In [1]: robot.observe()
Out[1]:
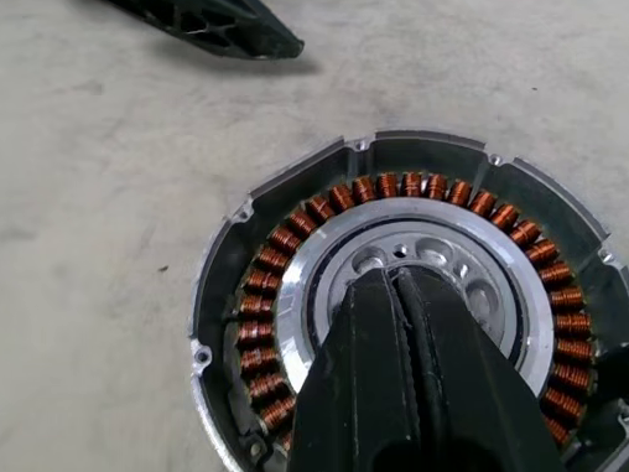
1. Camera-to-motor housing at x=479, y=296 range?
4.3 inches
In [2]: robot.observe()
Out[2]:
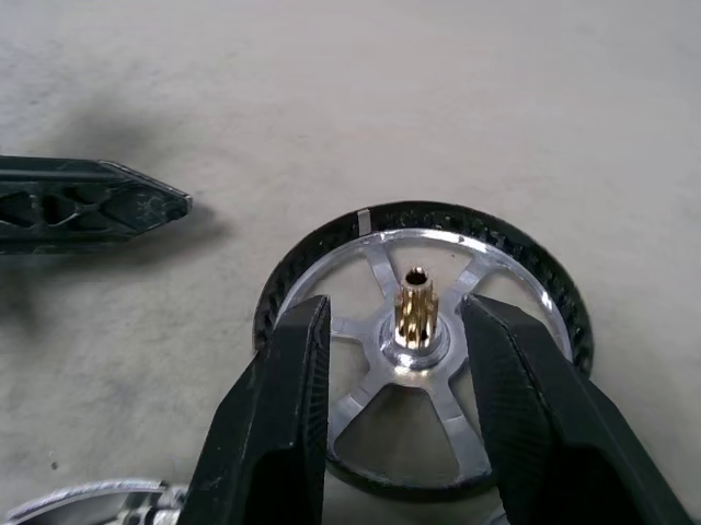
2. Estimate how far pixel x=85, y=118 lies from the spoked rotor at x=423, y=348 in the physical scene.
8.0 inches
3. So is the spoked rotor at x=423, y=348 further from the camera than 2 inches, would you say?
Yep
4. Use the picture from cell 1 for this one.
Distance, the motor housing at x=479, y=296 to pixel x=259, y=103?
3.9 inches
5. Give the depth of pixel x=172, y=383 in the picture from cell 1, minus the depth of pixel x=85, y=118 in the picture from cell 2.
-3.6 inches
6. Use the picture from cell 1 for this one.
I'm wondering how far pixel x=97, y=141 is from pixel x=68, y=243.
1.5 inches
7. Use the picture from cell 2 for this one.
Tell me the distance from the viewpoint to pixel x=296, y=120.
7.8 inches
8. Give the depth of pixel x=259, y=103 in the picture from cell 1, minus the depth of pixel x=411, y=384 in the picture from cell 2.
2.2 inches
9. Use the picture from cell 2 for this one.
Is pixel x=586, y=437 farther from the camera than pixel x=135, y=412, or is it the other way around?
Pixel x=135, y=412
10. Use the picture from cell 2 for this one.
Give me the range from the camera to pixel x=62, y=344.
5.3 inches
